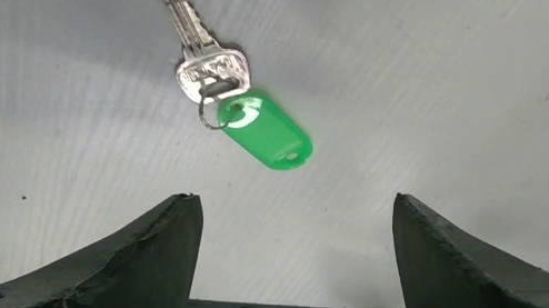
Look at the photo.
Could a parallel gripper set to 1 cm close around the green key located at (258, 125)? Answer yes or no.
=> No
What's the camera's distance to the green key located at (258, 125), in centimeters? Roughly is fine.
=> 19 cm
